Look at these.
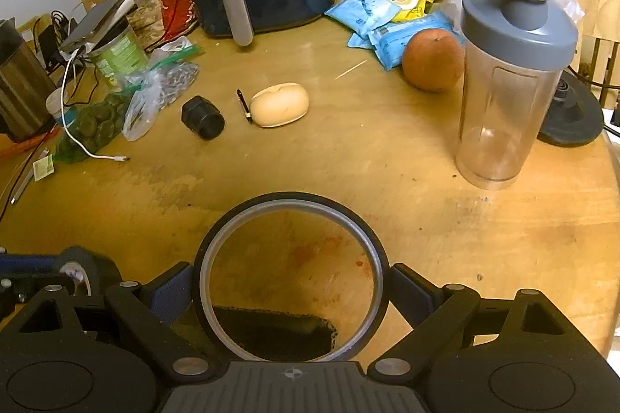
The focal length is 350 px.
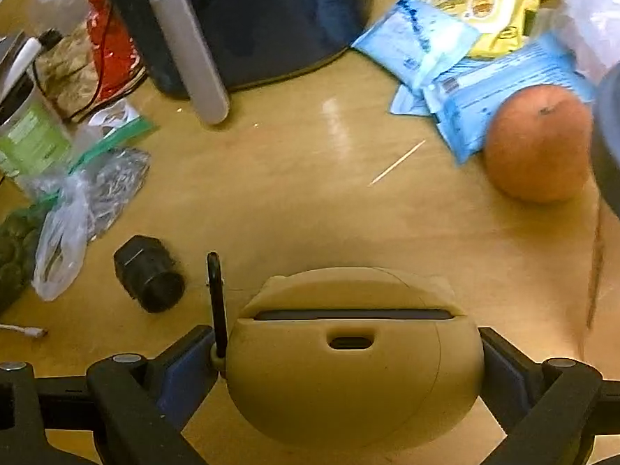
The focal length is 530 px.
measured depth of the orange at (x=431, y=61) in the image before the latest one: 356 millimeters
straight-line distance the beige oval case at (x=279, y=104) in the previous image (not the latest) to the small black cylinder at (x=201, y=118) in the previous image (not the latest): 96 millimeters
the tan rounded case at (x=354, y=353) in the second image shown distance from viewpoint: 113 millimeters
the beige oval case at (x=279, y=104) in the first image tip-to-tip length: 68 millimeters
